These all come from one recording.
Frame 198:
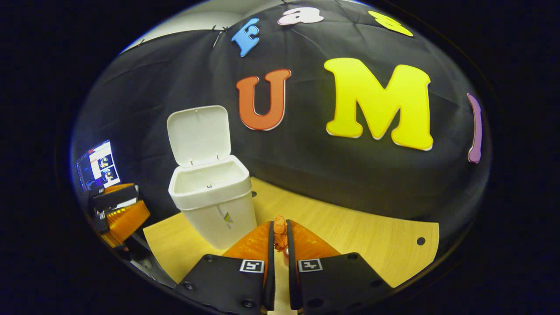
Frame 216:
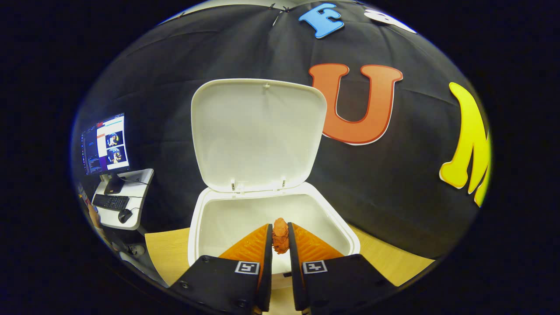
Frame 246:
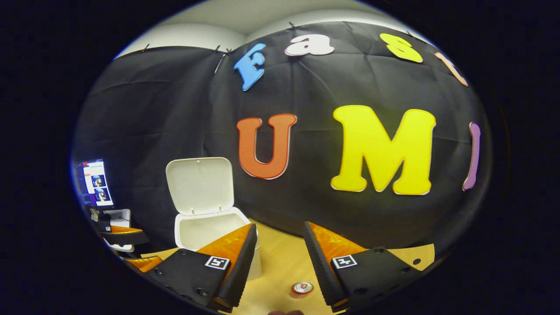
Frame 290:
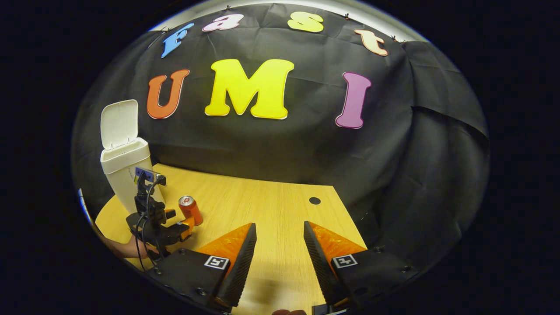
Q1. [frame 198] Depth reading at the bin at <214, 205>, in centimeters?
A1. 24.9 centimetres

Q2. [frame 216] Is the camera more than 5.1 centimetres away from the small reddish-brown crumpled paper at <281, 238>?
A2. yes

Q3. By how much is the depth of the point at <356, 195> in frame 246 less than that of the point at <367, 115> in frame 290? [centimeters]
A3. 11.5 centimetres

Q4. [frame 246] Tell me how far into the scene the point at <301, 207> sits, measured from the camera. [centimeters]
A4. 49.3 centimetres

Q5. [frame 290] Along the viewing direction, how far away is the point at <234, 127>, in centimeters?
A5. 52.4 centimetres

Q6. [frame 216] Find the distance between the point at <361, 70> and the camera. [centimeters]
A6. 23.0 centimetres

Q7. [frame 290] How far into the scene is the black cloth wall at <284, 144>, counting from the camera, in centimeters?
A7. 57.3 centimetres

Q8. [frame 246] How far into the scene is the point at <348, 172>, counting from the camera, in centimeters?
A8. 39.1 centimetres

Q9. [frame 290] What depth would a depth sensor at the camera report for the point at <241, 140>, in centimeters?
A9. 56.0 centimetres

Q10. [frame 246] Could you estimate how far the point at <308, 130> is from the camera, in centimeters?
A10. 44.2 centimetres

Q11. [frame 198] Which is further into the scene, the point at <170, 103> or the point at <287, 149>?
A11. the point at <170, 103>

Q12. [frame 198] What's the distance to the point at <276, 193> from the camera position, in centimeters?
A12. 66.1 centimetres

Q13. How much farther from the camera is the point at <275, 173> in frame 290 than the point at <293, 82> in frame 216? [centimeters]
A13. 29.8 centimetres

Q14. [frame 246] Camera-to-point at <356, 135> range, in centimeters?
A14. 36.5 centimetres

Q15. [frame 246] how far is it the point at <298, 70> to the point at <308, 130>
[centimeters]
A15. 27.0 centimetres

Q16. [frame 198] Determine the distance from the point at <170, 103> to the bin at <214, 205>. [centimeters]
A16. 87.8 centimetres

